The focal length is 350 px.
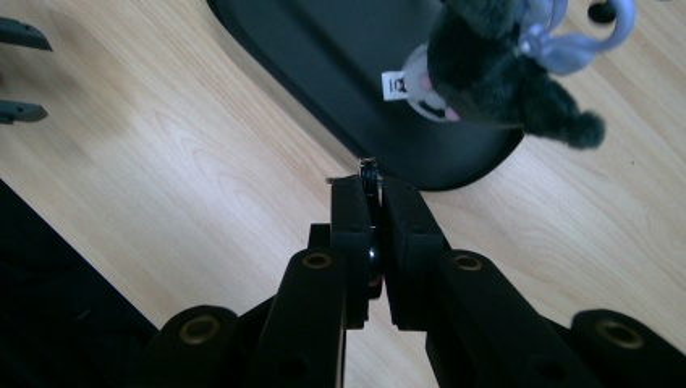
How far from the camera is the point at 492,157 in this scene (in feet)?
0.957

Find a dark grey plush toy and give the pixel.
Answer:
(494, 80)

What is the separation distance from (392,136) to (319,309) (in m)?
0.249

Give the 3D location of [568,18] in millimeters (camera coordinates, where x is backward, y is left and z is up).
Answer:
(-289, -188, 145)

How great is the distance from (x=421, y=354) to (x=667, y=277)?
21.7cm

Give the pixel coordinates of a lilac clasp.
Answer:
(580, 41)

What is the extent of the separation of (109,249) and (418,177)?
277 mm

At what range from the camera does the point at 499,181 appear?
0.969 feet

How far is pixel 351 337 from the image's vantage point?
304 mm

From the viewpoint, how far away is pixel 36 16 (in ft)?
0.992

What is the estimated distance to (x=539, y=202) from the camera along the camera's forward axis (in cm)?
29.5

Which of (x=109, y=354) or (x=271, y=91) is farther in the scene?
(x=109, y=354)

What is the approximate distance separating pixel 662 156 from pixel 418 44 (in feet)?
0.736

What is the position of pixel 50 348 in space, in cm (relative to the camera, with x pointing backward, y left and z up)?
(-34.4, 28.7, -15.3)

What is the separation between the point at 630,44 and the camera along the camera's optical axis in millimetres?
289

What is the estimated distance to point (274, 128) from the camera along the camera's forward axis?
299mm

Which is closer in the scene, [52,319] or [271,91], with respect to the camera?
[271,91]

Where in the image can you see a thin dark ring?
[369, 173]

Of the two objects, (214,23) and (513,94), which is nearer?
(513,94)

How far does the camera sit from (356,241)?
0.255 feet
